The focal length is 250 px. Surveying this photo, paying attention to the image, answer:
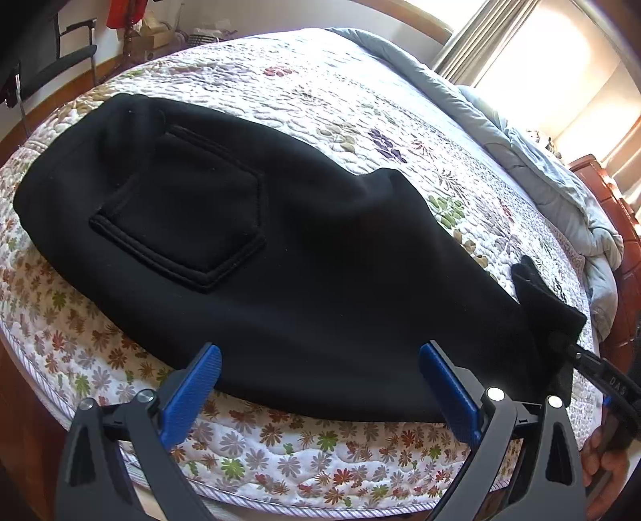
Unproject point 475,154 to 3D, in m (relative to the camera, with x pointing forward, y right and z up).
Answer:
(0.633, 0.519, 0.396)

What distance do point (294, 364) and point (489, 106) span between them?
55.58 inches

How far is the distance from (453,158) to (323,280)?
0.520m

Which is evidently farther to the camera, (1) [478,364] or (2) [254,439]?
(1) [478,364]

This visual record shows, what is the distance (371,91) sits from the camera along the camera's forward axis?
525mm

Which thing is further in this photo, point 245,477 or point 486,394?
point 245,477

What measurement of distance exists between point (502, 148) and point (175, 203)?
111.1 centimetres

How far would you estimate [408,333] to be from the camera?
0.589ft

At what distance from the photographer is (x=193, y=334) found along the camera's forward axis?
115mm

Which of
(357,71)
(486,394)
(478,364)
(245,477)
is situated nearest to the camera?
(486,394)

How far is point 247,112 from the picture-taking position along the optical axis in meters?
0.245

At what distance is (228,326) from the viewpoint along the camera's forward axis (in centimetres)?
12.7

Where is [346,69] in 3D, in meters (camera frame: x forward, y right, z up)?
(0.593, 0.086, 0.658)

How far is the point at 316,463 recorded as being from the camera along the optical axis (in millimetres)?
116

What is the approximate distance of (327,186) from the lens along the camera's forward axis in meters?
0.178

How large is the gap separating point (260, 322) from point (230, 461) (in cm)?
8.7

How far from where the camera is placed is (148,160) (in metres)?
0.129

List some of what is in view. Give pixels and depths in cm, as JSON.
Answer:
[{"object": "bed", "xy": [361, 88], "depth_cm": 51.2}, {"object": "black pants", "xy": [247, 249], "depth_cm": 14.9}, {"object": "back pocket", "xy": [180, 212], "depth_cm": 13.4}]
